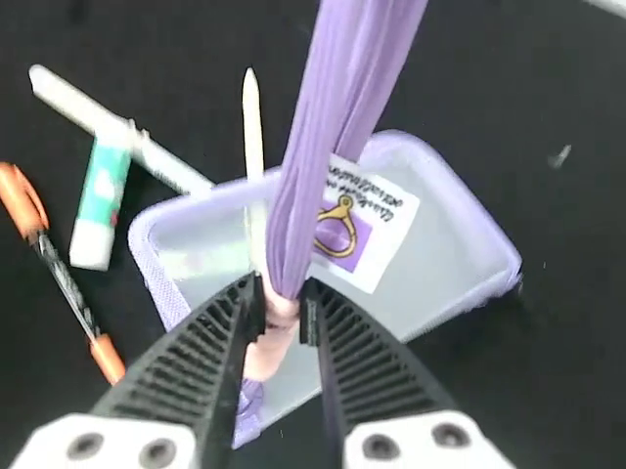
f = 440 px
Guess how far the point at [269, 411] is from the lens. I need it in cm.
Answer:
I'd say 24.9 cm.
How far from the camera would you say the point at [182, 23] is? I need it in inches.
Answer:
Its depth is about 12.5 in.
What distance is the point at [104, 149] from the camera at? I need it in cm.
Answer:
Approximately 26.6 cm.
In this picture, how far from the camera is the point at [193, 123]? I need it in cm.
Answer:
29.7 cm or so.
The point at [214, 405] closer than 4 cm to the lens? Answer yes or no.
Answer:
No.
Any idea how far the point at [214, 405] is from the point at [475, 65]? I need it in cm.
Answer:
Best guess: 34.8 cm.
